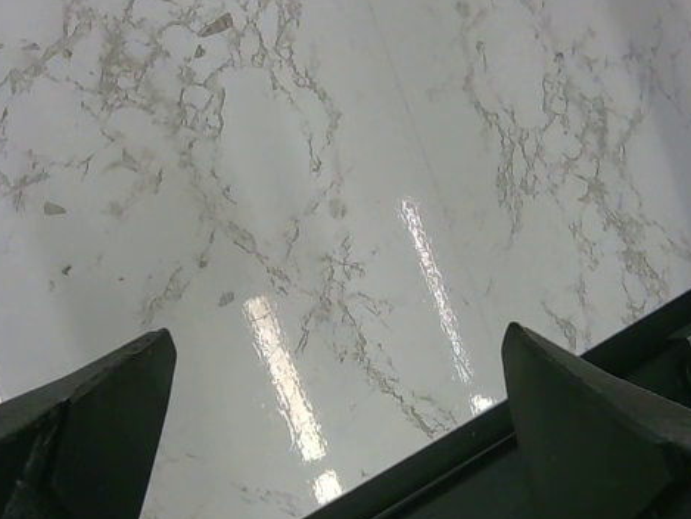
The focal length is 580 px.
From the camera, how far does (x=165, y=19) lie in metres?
0.34

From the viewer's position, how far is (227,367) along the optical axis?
0.33 metres

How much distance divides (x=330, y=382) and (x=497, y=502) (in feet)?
0.49

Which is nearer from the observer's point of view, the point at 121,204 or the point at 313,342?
the point at 121,204

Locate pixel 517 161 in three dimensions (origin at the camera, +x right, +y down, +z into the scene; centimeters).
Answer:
(13.2, -7.5, 44.3)

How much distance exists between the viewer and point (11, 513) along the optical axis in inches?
2.99

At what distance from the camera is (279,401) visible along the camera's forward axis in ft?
1.13

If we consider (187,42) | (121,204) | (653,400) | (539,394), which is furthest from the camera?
(187,42)

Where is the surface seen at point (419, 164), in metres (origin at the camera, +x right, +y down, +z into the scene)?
(0.051, -0.066, 0.405)

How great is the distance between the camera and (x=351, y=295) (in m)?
0.37

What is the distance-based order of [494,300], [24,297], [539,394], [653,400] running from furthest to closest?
[494,300] > [24,297] > [539,394] > [653,400]

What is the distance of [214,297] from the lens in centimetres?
33.4

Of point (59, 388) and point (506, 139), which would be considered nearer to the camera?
point (59, 388)

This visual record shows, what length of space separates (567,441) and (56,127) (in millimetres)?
302

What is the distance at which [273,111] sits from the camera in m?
0.36

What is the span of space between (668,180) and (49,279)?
50.0 cm

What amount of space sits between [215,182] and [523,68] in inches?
10.53

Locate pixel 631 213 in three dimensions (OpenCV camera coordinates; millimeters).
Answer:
(243, -39, 489)

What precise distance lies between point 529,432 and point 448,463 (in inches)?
11.08

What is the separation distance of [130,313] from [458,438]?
0.758ft

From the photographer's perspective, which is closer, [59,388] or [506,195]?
[59,388]

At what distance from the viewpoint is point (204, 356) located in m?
0.33

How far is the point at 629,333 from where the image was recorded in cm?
47.5
